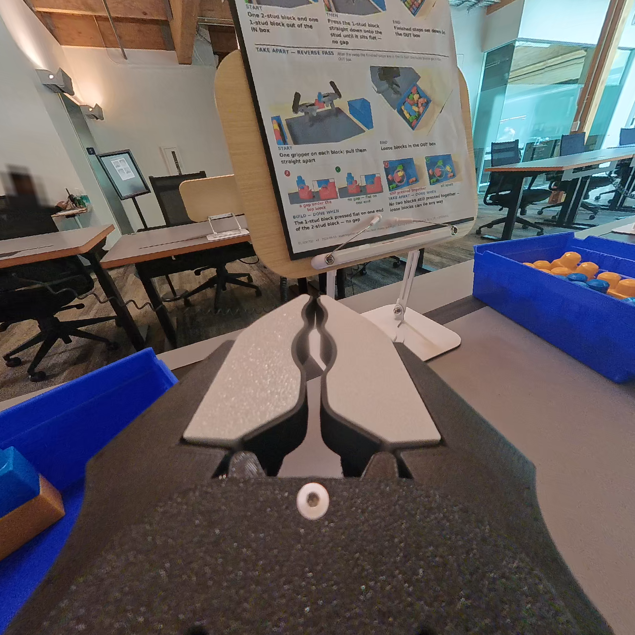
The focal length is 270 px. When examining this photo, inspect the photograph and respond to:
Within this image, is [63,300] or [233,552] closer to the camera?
[233,552]

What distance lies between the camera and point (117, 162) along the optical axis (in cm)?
198.5

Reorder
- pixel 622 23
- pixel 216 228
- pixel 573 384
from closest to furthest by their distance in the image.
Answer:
pixel 573 384
pixel 216 228
pixel 622 23

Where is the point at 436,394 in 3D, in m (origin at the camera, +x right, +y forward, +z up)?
(0.034, 0.076, -0.022)

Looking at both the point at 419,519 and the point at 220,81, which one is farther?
the point at 220,81

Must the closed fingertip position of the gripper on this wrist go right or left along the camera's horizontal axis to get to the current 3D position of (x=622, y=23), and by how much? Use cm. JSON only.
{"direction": "right", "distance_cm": 382.5}

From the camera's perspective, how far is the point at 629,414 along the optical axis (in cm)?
28.6

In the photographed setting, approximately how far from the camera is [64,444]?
10.42 inches

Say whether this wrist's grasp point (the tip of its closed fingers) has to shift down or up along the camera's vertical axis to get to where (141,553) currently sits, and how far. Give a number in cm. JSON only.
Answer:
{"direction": "down", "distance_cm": 4.7}

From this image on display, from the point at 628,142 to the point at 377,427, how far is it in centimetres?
645.6

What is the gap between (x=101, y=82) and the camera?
4.797 meters

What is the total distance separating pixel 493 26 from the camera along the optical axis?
4.493 m

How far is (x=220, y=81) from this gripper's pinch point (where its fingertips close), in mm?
273

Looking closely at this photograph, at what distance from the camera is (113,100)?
4946 mm

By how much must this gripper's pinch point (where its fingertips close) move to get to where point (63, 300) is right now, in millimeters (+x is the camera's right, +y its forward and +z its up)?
(-1536, 1466, 94)

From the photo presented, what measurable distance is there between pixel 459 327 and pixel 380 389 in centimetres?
43.9

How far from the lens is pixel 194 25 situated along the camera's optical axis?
152.35 inches

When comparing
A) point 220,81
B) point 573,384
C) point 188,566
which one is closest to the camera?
point 188,566

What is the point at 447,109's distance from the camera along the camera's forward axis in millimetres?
356

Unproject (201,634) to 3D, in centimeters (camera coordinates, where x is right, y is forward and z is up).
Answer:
(-1.6, 3.6, -4.3)

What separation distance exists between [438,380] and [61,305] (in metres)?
2.217

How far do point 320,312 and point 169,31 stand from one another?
24.847ft

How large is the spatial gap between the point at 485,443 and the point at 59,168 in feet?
15.311

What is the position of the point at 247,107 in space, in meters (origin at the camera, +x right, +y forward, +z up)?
(-0.072, 0.275, 0.217)

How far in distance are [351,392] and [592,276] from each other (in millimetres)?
634

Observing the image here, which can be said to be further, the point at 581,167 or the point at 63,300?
the point at 581,167

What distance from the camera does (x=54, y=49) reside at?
3957 millimetres
